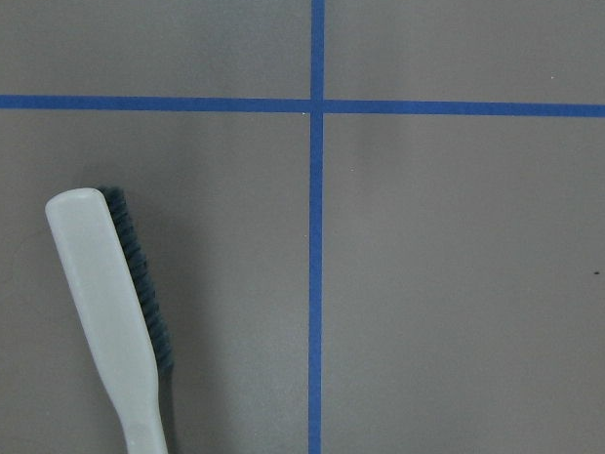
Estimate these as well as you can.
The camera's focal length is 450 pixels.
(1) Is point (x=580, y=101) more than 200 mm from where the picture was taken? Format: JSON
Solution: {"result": true}
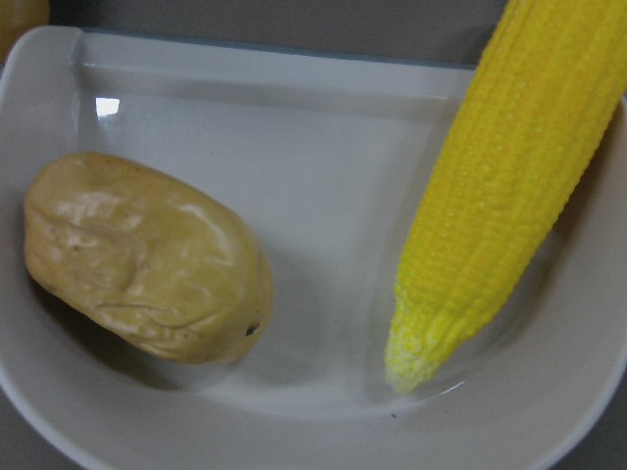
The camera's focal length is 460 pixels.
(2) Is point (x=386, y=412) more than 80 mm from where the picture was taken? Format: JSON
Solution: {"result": true}
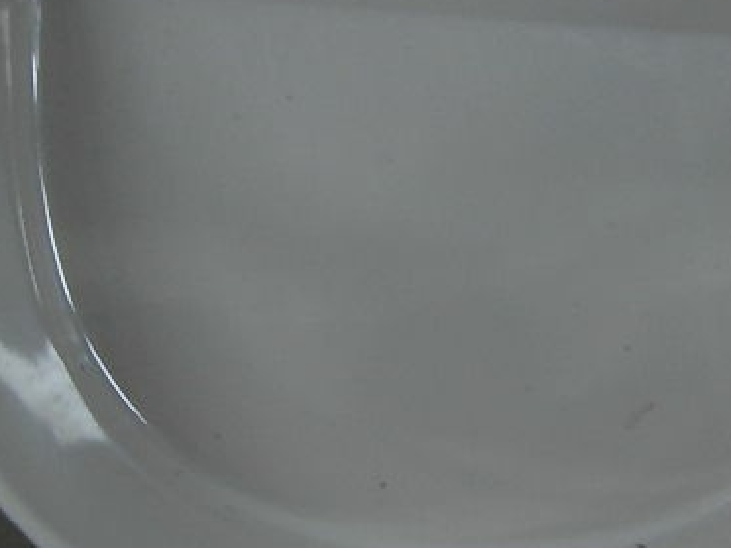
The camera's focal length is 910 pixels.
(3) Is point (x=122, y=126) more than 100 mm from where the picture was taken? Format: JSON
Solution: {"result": true}
